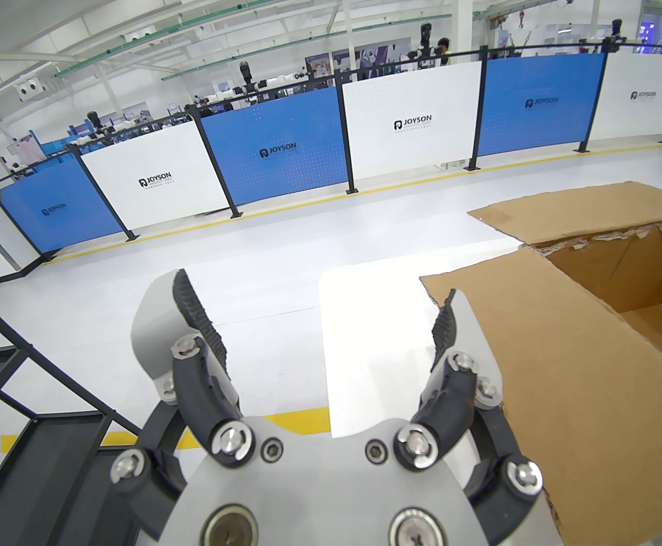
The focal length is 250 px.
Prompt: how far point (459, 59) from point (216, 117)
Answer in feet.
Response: 8.2 feet.

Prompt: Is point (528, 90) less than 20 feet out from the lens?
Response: Yep.

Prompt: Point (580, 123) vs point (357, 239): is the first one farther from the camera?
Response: Yep.

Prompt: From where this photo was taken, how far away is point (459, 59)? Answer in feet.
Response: 7.6 feet.

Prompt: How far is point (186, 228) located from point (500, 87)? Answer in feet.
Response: 12.1 feet.

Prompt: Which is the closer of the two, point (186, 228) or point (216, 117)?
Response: Point (216, 117).

